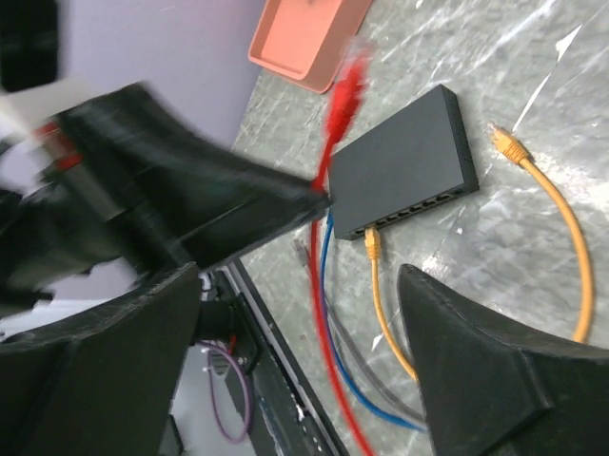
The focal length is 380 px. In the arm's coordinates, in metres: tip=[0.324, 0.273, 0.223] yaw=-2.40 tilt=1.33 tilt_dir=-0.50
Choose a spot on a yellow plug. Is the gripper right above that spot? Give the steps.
Yellow plug: pixel (373, 242)
Spot straight below the gripper: (533, 302)
Gap right in the picture ≈ -0.135 m
Gap up in the picture ≈ 0.068 m
Picture right, in the arm's axes = (cos(yaw), sin(yaw)) = (cos(-2.40), sin(-2.40)) = (-0.737, -0.675)
Picture up, in the arm's axes = (-sin(yaw), cos(yaw)) = (0.675, -0.737)
Move = gap right · picture right + gap up · picture up = -0.135 · (-0.737, -0.675) + 0.068 · (0.675, -0.737) = (0.145, 0.041) m
Target = tip + move = (0.324, 0.273) + (0.145, 0.041) = (0.469, 0.314) m
Length of the move = √(0.145² + 0.041²) = 0.151 m
Lined up (within 0.02 m)? 0.151 ≥ 0.02, so no
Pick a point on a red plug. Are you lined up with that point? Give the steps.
Red plug: pixel (346, 90)
Spot straight below the gripper: (533, 302)
Gap right in the picture ≈ 0.029 m (as if seen from straight overhead; perspective puts the point's pixel left of the landing spot)
Gap up in the picture ≈ 0.069 m
Picture right, in the arm's axes = (cos(yaw), sin(yaw)) = (cos(-2.40), sin(-2.40)) = (-0.737, -0.675)
Picture up, in the arm's axes = (-sin(yaw), cos(yaw)) = (0.675, -0.737)
Move = gap right · picture right + gap up · picture up = 0.029 · (-0.737, -0.675) + 0.069 · (0.675, -0.737) = (0.025, -0.070) m
Target = tip + move = (0.324, 0.273) + (0.025, -0.070) = (0.349, 0.203) m
Length of the move = √(0.025² + (-0.070)²) = 0.074 m
Lined up (within 0.02 m)? 0.074 ≥ 0.02, so no
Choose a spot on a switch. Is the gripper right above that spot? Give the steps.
Switch: pixel (405, 161)
Spot straight below the gripper: (533, 302)
Gap right in the picture ≈ -0.081 m
Gap up in the picture ≈ 0.135 m
Picture right, in the arm's axes = (cos(yaw), sin(yaw)) = (cos(-2.40), sin(-2.40)) = (-0.737, -0.675)
Picture up, in the arm's axes = (-sin(yaw), cos(yaw)) = (0.675, -0.737)
Move = gap right · picture right + gap up · picture up = -0.081 · (-0.737, -0.675) + 0.135 · (0.675, -0.737) = (0.151, -0.045) m
Target = tip + move = (0.324, 0.273) + (0.151, -0.045) = (0.475, 0.228) m
Length of the move = √(0.151² + (-0.045)²) = 0.158 m
Lined up (within 0.02 m)? 0.158 ≥ 0.02, so no
